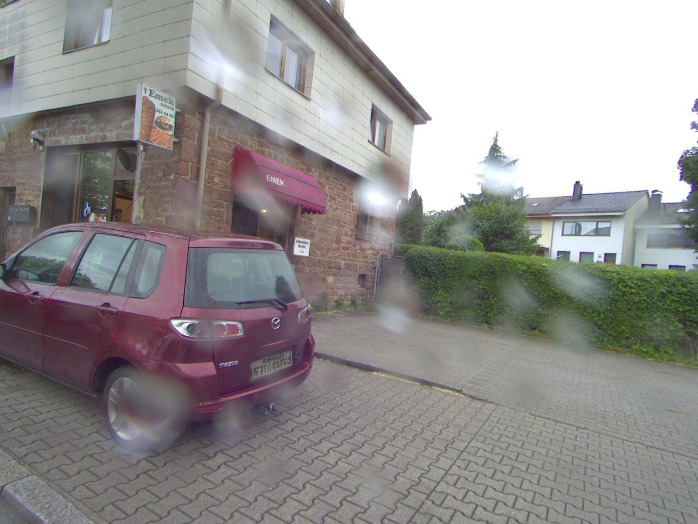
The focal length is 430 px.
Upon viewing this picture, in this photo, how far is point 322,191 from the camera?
33.0 ft

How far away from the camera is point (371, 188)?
537 inches

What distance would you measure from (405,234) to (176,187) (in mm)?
33506

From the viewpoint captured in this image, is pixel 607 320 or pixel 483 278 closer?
pixel 607 320

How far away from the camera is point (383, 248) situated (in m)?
14.8

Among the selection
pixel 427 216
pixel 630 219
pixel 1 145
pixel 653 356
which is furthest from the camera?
pixel 427 216

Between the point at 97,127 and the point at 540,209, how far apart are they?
136ft

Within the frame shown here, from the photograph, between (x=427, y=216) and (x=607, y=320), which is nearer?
(x=607, y=320)

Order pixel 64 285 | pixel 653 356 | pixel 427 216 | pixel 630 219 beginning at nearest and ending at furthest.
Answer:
1. pixel 64 285
2. pixel 653 356
3. pixel 630 219
4. pixel 427 216

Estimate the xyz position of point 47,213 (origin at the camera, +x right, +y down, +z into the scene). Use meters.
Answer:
(-6.76, -1.04, 9.78)

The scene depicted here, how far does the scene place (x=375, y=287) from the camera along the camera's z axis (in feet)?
46.2

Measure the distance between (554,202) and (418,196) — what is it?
15341mm

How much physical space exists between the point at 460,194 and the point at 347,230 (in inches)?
687

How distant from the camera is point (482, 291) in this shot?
40.3 feet

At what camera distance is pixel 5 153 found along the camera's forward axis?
10753 millimetres

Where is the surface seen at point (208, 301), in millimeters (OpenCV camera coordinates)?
(-963, 262, 2972)

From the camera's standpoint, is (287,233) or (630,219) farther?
(630,219)

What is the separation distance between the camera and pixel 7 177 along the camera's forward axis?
1062 cm

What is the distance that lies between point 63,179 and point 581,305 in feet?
42.3

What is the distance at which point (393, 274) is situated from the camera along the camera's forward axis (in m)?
13.8

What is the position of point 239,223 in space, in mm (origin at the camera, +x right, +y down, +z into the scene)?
(-2282, -763, 9037)

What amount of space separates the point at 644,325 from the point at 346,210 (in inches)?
320

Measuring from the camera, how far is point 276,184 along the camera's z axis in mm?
8586
